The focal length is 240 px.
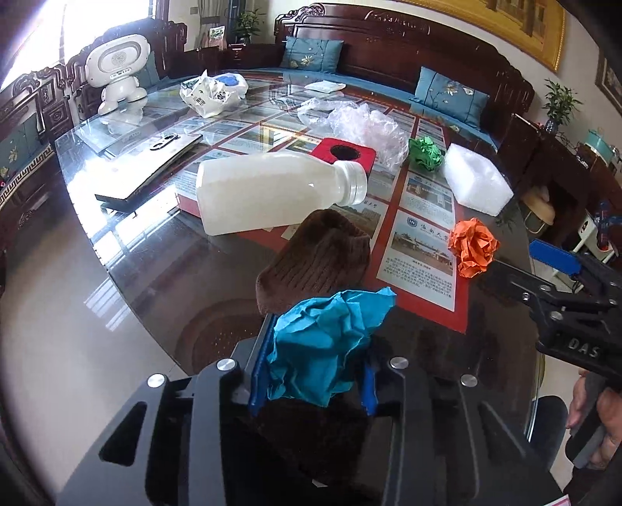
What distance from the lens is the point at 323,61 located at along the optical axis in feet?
4.44

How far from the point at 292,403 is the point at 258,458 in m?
0.04

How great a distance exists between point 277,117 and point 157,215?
29.6cm

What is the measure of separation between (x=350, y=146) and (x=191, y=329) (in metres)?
0.25

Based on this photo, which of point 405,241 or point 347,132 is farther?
point 347,132

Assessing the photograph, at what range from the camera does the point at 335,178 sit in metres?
0.18

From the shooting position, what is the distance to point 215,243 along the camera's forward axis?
0.18 m

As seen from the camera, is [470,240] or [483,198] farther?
[483,198]

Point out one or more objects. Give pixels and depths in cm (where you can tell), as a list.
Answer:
- glass table (163,273)
- brown knitted cloth (315,261): 15.9 cm
- dark tablet (152,167): 22.3 cm
- white bag (212,93): 35.4 cm
- crumpled teal paper ball (327,343): 8.3 cm

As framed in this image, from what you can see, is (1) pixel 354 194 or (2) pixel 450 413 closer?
(2) pixel 450 413

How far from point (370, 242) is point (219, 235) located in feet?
0.42

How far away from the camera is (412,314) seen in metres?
0.16

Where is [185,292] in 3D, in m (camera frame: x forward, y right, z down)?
(0.151, -0.090, 0.023)

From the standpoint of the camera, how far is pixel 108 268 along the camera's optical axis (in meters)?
0.15

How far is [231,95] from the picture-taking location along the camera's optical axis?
360 mm

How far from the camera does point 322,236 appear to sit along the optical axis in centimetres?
16.7

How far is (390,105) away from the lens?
0.59 m

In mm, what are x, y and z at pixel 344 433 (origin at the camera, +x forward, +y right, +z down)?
(107, 18, 96)
